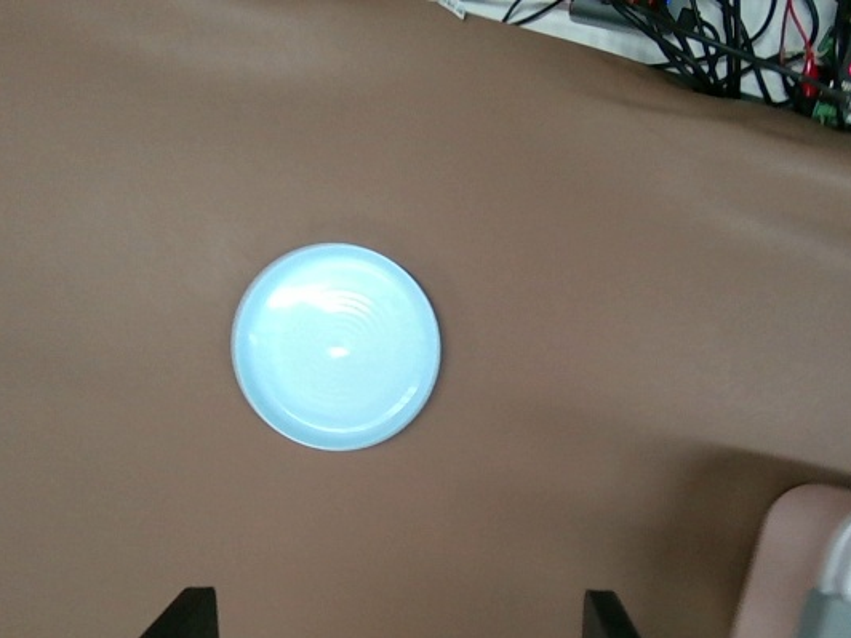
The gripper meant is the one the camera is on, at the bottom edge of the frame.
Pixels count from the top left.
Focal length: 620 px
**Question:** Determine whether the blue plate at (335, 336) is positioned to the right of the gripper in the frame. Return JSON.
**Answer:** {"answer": false}

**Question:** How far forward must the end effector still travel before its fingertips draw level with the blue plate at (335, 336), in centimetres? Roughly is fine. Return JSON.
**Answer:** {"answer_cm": 42}

